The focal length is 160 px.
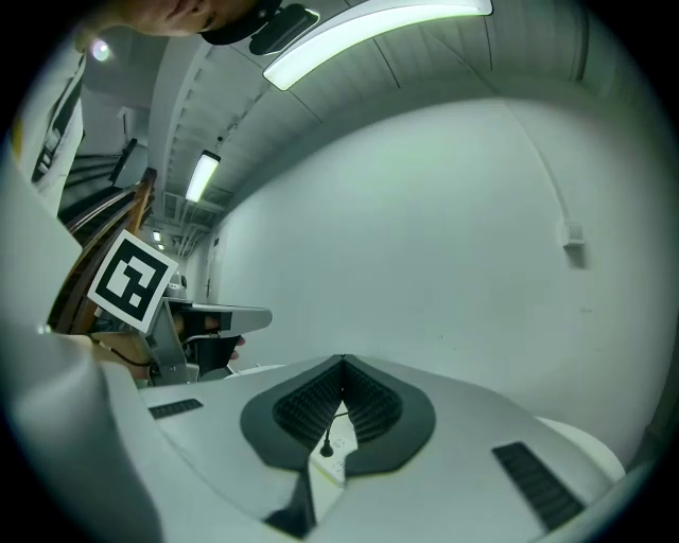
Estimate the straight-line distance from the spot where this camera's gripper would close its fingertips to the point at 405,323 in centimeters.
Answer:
56.0

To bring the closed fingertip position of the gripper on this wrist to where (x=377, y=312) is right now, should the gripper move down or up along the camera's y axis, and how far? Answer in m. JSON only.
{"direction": "down", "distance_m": 0.106}

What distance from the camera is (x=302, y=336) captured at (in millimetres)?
883

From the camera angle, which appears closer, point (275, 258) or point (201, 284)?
point (275, 258)

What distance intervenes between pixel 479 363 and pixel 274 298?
1182 mm

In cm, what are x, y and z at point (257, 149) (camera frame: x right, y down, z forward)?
(-98.9, -147.9, 146.9)

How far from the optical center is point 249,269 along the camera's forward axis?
138.7 cm

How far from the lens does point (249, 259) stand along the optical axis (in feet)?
4.673

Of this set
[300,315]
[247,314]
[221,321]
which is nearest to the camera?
[221,321]

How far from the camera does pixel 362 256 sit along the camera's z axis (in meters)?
0.737

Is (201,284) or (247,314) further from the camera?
(201,284)

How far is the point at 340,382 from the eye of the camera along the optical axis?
9.9cm

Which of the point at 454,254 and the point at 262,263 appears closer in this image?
the point at 454,254

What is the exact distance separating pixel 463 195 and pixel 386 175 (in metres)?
0.378

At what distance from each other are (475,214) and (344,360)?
690 mm

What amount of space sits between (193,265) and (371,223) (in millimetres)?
5308

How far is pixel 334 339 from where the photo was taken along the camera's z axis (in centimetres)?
75.7

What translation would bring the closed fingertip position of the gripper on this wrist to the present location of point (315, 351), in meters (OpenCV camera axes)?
(-0.133, 0.364, 0.708)

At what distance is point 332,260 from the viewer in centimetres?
83.4

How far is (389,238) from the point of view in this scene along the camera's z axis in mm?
671

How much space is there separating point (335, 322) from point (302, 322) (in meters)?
0.238

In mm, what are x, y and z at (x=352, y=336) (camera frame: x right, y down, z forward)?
(51, 283, 704)

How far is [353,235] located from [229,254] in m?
1.846

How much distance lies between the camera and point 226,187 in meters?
2.130

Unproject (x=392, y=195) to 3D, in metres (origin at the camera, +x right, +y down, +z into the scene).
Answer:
(0.237, -0.371, 0.688)

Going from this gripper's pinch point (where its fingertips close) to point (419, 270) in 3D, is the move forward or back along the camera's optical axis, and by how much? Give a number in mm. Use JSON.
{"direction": "forward", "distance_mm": 477}

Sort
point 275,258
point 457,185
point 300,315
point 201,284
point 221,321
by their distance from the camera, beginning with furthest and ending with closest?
point 201,284
point 275,258
point 300,315
point 457,185
point 221,321
